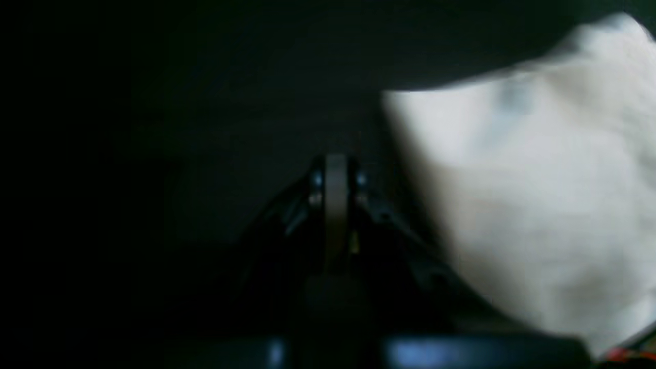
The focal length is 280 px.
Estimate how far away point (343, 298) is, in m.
0.181
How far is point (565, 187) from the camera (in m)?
0.185
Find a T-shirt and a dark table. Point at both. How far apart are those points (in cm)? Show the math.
T-shirt: pixel (538, 195), depth ≈ 18.4 cm
Dark table: pixel (206, 103), depth ≈ 17.0 cm
Gap in the image plane ≈ 22.1 cm
Depth gap = 18.4 - 17.0 = 1.4 cm
Total distance = √(gap in the image plane² + depth gap²) = √(22.1² + 1.4²) = 22.1 cm
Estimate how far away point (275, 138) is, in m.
0.173
